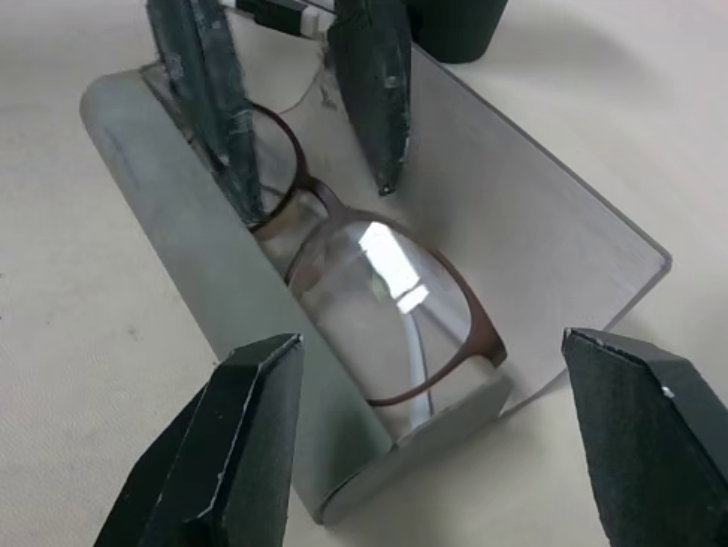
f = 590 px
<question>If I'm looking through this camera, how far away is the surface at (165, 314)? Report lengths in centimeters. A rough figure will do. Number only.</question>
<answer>16</answer>
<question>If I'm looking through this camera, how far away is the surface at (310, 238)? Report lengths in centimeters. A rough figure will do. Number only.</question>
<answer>17</answer>
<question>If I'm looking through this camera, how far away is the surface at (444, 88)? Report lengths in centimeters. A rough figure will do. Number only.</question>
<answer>19</answer>
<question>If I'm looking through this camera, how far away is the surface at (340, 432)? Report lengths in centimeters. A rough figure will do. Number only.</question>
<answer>13</answer>
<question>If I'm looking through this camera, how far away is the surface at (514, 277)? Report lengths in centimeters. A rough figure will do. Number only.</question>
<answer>16</answer>
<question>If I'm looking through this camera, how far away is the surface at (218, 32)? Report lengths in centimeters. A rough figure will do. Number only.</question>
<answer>14</answer>
